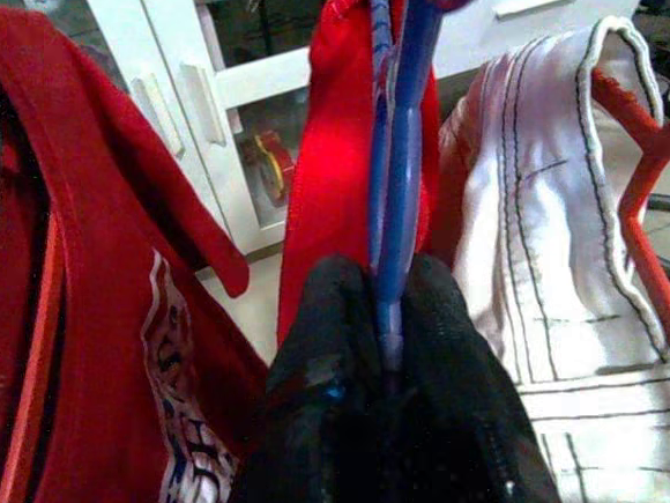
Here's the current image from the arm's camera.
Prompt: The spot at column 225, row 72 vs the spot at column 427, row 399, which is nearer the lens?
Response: the spot at column 427, row 399

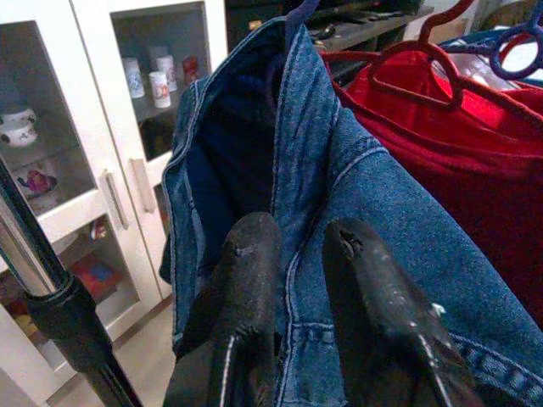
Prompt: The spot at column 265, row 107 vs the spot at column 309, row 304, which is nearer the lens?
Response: the spot at column 309, row 304

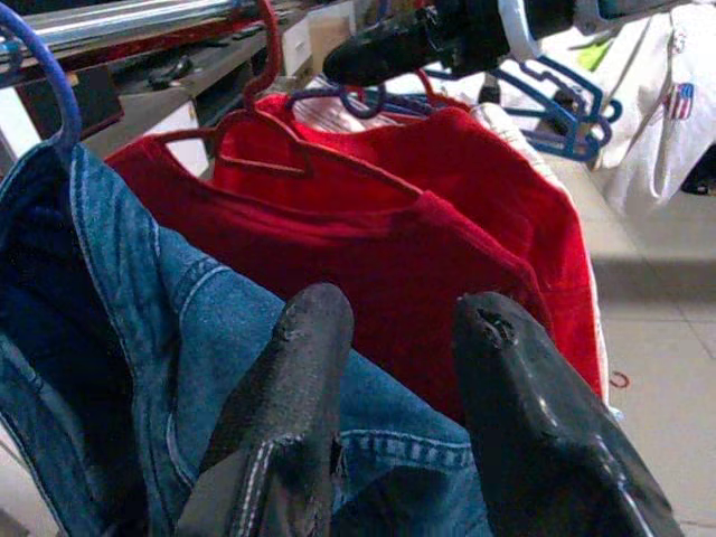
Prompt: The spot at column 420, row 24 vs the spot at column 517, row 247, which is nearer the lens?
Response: the spot at column 420, row 24

